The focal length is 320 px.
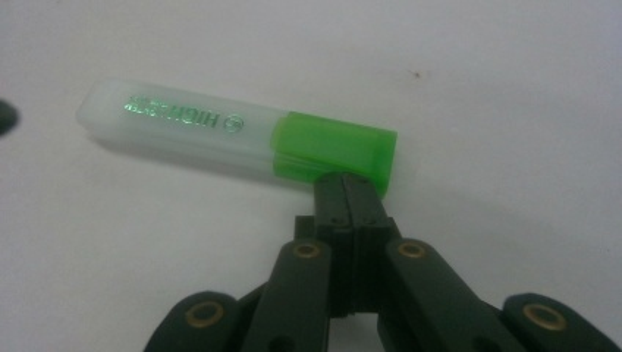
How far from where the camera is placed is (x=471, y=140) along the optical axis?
124 mm

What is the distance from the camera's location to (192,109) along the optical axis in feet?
0.382

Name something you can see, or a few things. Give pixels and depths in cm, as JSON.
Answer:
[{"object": "green cap", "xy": [333, 147], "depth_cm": 11.0}]

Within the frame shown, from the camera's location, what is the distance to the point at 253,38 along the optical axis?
14.7cm

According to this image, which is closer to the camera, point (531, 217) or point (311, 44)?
point (531, 217)

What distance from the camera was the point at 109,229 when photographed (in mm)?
119

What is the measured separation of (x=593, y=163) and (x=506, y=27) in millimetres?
69

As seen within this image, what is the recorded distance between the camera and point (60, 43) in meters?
0.152

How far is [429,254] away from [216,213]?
0.079 meters

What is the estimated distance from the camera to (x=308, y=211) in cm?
11.7

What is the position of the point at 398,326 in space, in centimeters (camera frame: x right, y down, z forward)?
(1.8, 3.1, 6.5)

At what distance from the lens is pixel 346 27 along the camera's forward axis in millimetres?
146

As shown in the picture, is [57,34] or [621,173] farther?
[57,34]

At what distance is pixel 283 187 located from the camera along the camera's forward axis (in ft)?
0.398

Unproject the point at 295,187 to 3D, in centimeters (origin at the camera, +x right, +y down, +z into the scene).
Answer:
(-0.6, 0.4, 12.1)

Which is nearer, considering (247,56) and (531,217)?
(531,217)

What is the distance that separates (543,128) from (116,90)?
0.167 meters

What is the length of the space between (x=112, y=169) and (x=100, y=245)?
3.1 cm
